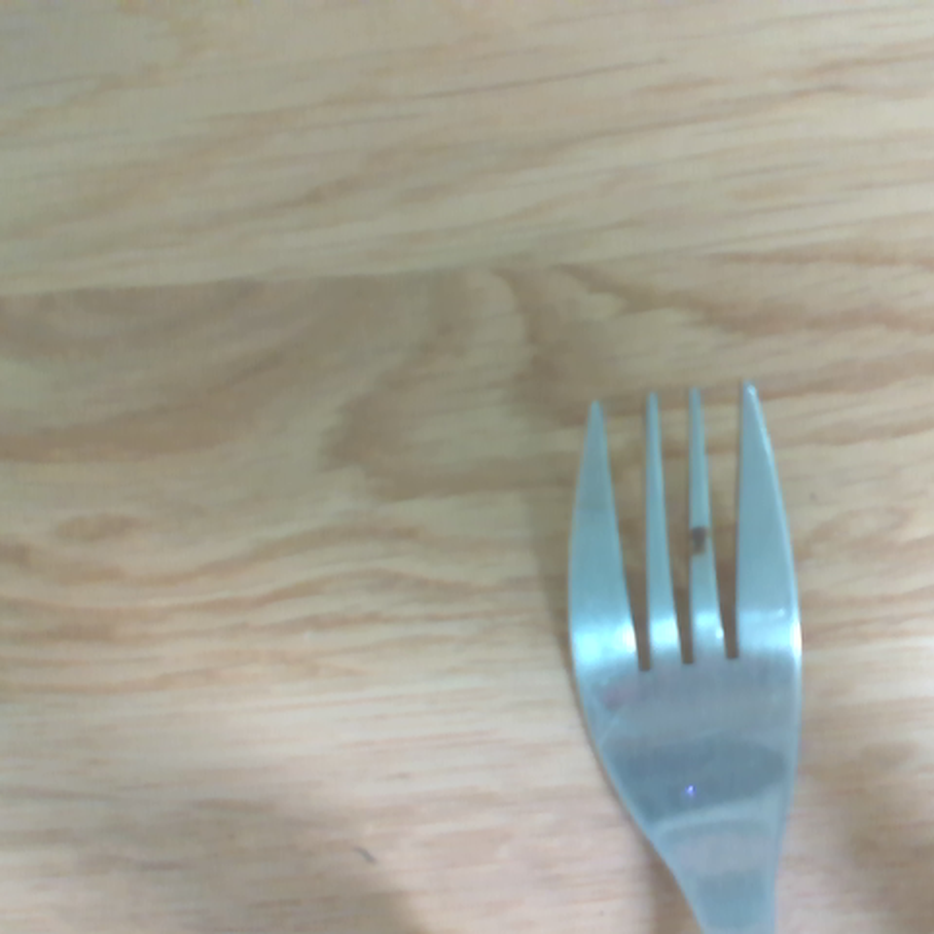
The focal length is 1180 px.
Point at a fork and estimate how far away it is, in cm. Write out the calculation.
Position in the image: (695, 738)
Endpoints: (574, 667), (799, 656)
Span in pixels = √((799 - 574)² + (667 - 656)²) = 225 px
Real span ≈ 2.7 cm
Depth = focal length × real span / span in pixels = 1180 × 2.7 / 225 = 14.2 cm
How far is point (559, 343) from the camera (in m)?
0.146
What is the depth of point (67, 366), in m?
0.145
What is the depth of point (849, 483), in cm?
14.6
